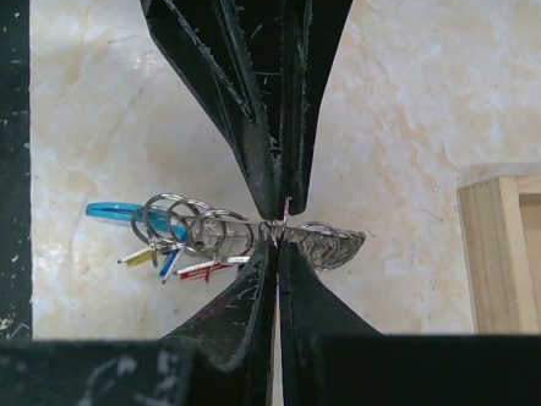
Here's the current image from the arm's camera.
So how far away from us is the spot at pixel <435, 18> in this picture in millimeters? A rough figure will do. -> 401 mm
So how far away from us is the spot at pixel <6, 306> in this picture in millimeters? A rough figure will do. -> 305 mm
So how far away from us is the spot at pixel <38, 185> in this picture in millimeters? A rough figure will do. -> 311 mm
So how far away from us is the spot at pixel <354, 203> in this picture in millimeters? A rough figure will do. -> 357 mm
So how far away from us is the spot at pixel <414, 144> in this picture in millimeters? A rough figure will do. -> 377 mm
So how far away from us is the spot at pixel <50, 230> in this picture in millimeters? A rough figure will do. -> 308 mm
